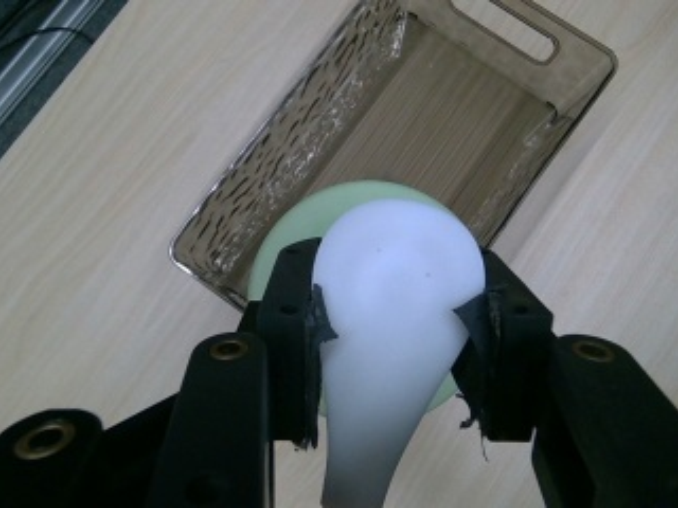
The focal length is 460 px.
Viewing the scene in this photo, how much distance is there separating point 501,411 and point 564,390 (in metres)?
0.02

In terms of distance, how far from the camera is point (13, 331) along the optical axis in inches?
13.73

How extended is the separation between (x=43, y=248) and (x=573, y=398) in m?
0.39

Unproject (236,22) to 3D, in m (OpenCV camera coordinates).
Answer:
(-0.083, -0.187, 0.370)

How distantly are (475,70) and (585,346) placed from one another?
1.091 feet

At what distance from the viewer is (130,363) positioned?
0.34 meters

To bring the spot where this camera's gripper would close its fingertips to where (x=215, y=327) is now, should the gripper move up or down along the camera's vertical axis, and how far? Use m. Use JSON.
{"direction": "down", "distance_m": 0.047}

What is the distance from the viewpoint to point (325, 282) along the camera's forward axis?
0.09 metres

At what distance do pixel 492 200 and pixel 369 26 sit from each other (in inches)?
6.04

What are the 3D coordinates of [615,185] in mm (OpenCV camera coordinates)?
(210, -52, 345)

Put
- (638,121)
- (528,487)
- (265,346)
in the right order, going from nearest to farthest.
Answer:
(265,346)
(528,487)
(638,121)

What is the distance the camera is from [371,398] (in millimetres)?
83

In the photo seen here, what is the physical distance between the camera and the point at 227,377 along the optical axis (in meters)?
0.07

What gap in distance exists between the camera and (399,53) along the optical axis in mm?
361

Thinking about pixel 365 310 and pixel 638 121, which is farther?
pixel 638 121

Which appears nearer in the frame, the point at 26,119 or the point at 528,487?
the point at 528,487

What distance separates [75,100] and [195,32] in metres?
0.11

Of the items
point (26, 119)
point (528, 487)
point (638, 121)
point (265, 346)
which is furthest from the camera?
point (26, 119)

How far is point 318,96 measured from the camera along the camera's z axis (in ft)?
1.05

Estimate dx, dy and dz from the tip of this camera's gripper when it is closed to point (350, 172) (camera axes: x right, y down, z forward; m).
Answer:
(-0.002, -0.070, 0.239)

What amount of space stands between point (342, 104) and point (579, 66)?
0.542 feet

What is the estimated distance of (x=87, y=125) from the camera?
0.36m

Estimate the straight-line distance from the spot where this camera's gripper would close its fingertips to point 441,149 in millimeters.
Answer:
263

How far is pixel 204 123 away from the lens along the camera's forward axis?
0.36 metres

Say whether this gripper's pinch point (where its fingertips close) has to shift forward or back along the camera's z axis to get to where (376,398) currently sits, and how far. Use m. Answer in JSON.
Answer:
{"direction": "back", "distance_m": 0.030}

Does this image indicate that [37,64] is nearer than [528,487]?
No

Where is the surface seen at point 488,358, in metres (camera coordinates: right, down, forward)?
(0.027, 0.019, 0.082)
